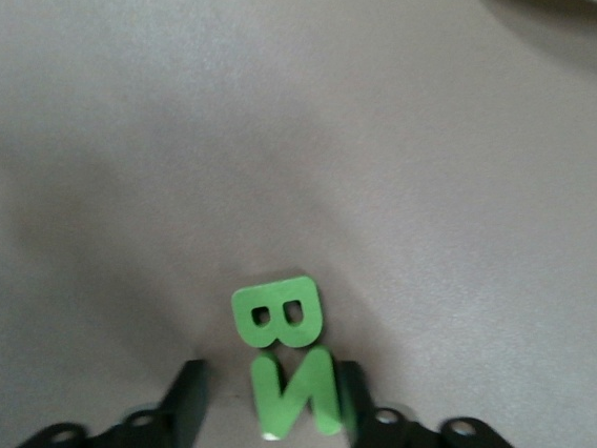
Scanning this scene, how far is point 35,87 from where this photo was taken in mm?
158

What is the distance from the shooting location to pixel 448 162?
15.1cm

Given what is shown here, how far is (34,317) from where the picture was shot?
6.19 inches

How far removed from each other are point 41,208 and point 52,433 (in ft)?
0.291

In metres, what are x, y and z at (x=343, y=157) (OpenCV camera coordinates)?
(0.017, -0.025, 0.153)

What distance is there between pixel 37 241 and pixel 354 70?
0.139 m

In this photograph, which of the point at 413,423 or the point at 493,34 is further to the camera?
the point at 493,34

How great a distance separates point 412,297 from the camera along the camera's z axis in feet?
0.498

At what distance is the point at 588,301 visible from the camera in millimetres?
149

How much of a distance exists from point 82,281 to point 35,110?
0.069 m

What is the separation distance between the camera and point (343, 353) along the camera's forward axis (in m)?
0.153

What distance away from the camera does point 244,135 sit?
154mm

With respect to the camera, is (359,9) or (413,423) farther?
(359,9)

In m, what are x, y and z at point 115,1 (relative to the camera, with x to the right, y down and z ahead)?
(-0.071, -0.086, 0.157)

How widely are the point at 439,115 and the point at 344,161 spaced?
0.039 m

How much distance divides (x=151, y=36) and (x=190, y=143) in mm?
44

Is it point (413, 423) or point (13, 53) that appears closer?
point (413, 423)

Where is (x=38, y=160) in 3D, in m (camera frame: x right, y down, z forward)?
(-0.101, -0.025, 0.158)

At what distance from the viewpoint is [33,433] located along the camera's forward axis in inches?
6.17

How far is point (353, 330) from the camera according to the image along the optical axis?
0.152m

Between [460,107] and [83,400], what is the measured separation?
7.18 inches
